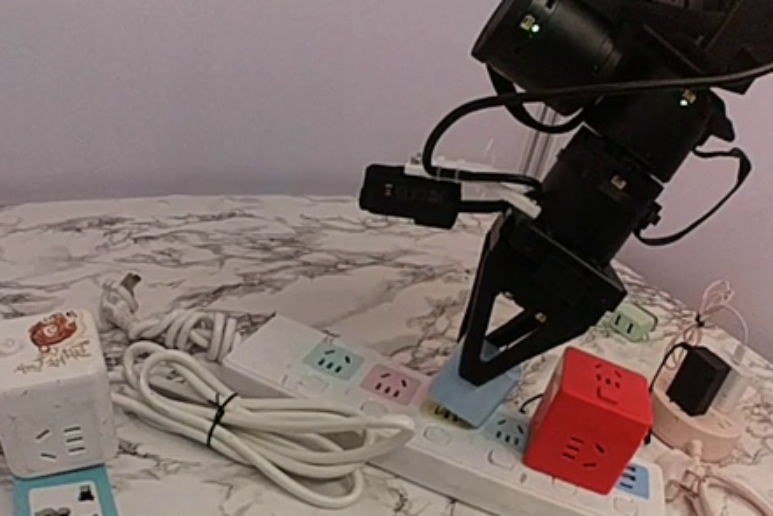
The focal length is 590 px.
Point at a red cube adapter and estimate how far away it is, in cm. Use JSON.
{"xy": [591, 423], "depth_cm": 32.6}
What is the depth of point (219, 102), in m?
0.656
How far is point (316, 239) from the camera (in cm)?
64.7
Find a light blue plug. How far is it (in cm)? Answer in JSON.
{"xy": [470, 402], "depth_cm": 35.6}
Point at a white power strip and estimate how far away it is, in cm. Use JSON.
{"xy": [474, 467], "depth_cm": 34.0}
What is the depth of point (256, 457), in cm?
31.9
